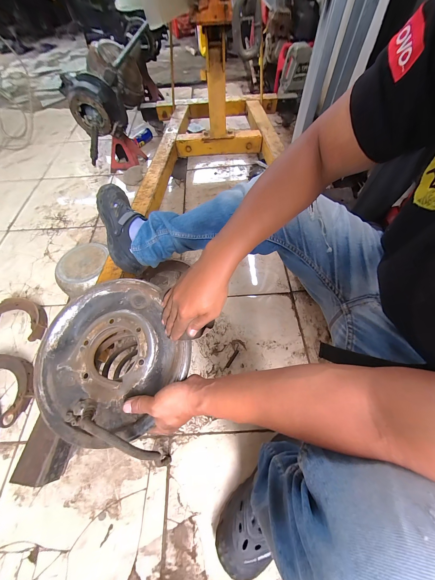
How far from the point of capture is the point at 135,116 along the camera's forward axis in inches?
55.54

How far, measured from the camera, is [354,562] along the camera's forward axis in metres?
0.133

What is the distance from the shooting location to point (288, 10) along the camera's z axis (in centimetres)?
115.4

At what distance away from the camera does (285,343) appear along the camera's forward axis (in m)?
0.657

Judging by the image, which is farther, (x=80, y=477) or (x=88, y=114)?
(x=88, y=114)

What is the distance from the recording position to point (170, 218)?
57.4 cm

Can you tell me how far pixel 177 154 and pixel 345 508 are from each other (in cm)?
122.0

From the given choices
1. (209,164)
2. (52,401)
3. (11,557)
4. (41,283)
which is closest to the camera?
(52,401)

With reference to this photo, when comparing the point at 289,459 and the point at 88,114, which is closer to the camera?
the point at 289,459

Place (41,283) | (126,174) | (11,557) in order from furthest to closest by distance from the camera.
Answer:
(126,174)
(41,283)
(11,557)

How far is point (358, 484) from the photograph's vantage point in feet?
0.565

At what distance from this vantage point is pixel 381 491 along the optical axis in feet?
0.525

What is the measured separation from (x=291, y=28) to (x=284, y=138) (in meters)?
0.629

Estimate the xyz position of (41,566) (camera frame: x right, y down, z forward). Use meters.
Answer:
(-0.368, 0.579, 0.439)

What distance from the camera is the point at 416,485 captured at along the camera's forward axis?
160 mm

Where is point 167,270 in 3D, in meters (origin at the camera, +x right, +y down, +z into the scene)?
(-0.190, -0.074, 0.802)

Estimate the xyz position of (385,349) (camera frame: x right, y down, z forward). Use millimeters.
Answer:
(235, 84, 294)

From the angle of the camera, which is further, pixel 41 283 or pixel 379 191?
pixel 41 283

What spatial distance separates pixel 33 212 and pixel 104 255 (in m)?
0.623

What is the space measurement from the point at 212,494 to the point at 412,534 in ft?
1.631

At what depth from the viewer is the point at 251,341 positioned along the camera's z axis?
2.186ft

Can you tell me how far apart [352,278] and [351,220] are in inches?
5.55

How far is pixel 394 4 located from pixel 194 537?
1690 millimetres
